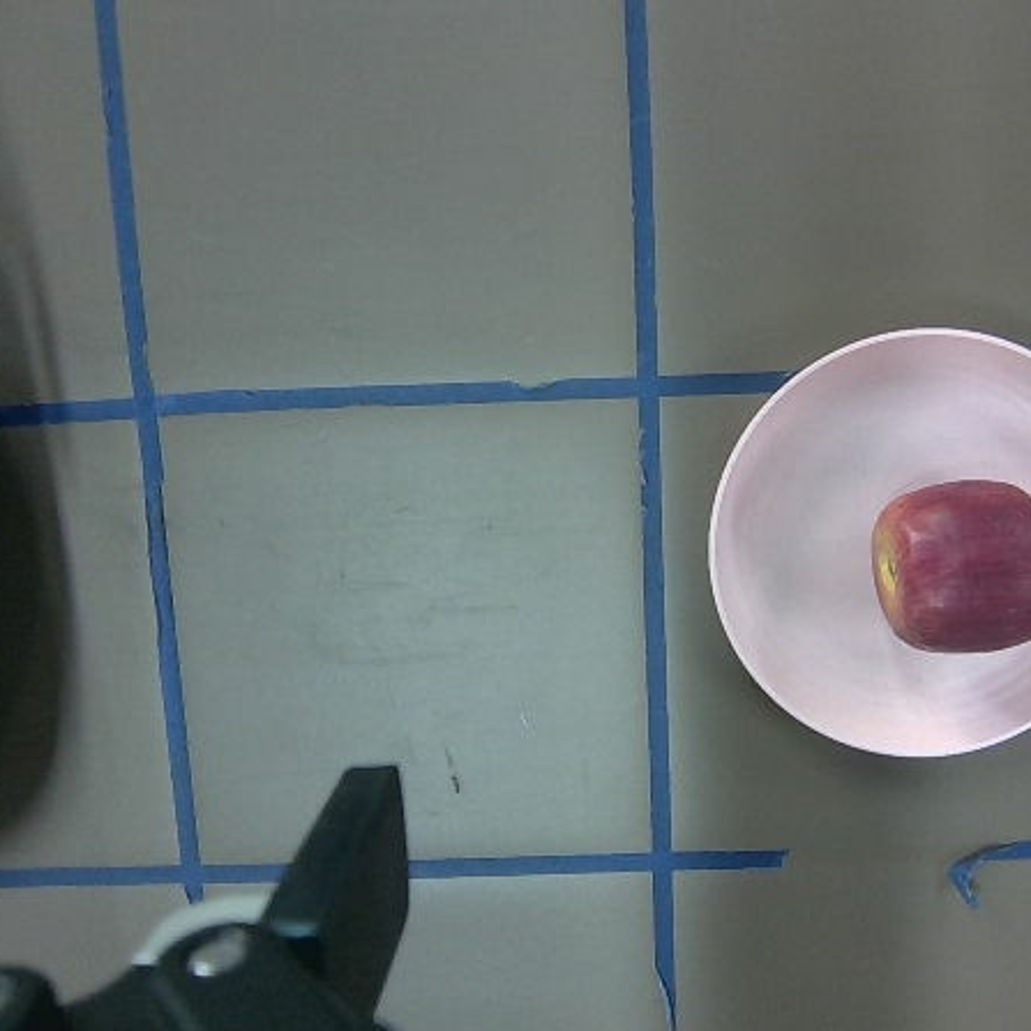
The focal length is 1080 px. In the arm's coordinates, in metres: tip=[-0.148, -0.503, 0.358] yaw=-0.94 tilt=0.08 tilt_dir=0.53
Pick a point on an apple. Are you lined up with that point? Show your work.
Apple: at (969, 566)
Going straight down, the gripper lands at: (684, 519)
Error right in the picture ≈ 0.113 m
Error up in the picture ≈ -0.012 m
Picture right, in the arm's axes = (cos(yaw), sin(yaw)) = (cos(-0.94), sin(-0.94)) = (0.590, -0.808)
Picture up, in the arm's axes = (-sin(yaw), cos(yaw)) = (0.808, 0.590)
Move = error right * picture right + error up * picture up = 0.113 * (0.590, -0.808) + (-0.012) * (0.808, 0.590) = (0.057, -0.098) m
Goal = tip + move = (-0.148, -0.503) + (0.057, -0.098) = (-0.091, -0.601) m
Distance to move = sqrt(0.057^2 + (-0.098)^2) = 0.113 m
Lined up (within 0.02 m)? 0.113 >= 0.02, so no
